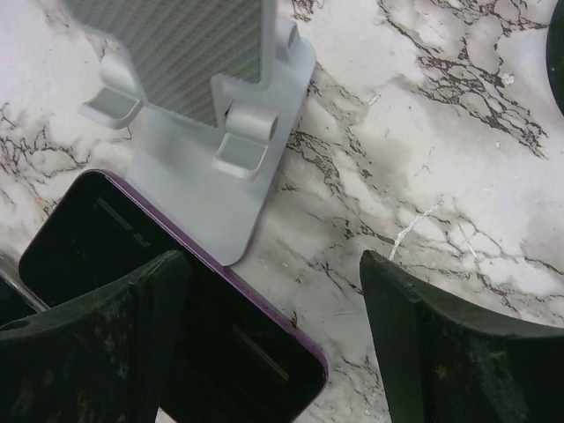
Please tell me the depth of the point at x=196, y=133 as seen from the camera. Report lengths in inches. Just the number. 6.3
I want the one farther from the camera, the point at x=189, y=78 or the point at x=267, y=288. point at x=267, y=288
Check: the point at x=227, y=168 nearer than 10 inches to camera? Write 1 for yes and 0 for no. 1
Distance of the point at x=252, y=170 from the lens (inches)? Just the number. 4.5
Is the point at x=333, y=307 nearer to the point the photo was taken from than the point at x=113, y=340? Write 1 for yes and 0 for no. 0
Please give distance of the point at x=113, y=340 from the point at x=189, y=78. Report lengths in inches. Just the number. 3.1
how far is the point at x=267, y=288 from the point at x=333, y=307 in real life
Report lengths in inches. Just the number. 1.3
